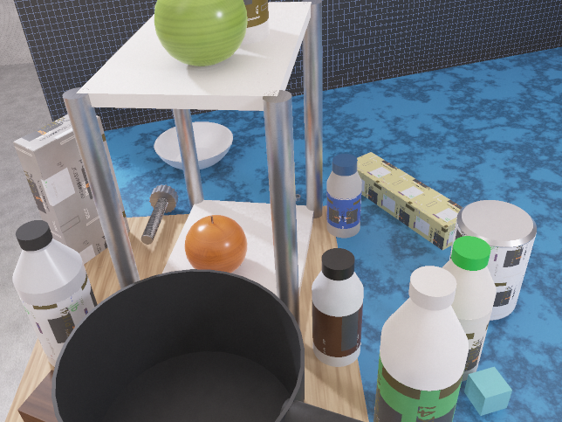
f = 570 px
lens-to-bolt located at (161,205) distance (centimetres)	76.5
depth of the box located at (408,200) (centimetres)	73.1
larger camera distance the bottle located at (51,286) or the surface at (209,230)	surface at (209,230)
range the box located at (408,200) to the bottle located at (51,286) (centimetres)	44.0
